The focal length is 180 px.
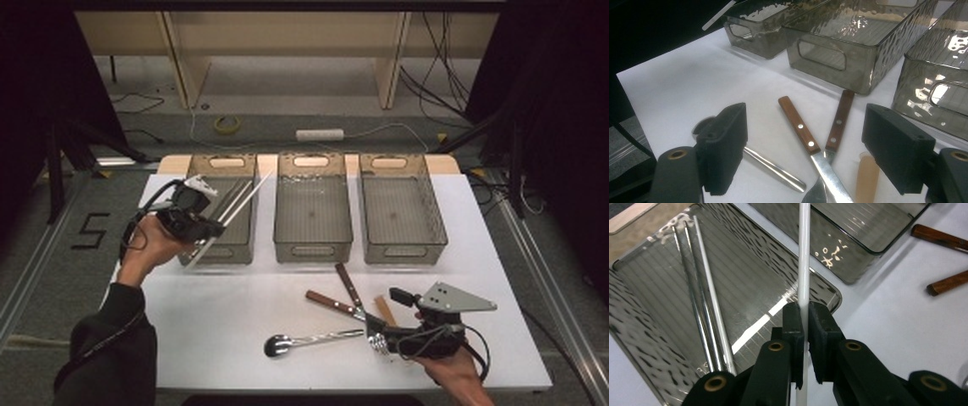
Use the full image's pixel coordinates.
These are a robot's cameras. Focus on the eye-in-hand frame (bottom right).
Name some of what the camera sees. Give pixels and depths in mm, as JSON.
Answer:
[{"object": "white chopstick", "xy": [804, 254], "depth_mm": 85}]

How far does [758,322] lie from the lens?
222 millimetres

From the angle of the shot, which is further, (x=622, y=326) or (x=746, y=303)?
(x=746, y=303)

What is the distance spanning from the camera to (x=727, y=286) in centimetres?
23.6

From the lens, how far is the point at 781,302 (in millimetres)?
229

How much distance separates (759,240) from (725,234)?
0.295 ft

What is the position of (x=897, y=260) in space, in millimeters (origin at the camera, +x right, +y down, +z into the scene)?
(146, -60, 246)

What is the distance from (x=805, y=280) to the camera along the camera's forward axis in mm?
87

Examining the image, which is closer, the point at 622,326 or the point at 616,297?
the point at 622,326

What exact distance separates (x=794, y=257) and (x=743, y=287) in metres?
0.098

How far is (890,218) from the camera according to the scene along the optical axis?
264 millimetres

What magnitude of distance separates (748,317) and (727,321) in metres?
0.026

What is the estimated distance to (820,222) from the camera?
185 mm

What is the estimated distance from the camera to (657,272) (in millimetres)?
244

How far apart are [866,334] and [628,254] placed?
0.334 meters

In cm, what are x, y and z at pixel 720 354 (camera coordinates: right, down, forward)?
(-7.8, 5.7, 20.9)

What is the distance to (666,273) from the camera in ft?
0.797

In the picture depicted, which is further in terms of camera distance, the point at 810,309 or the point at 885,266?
the point at 885,266
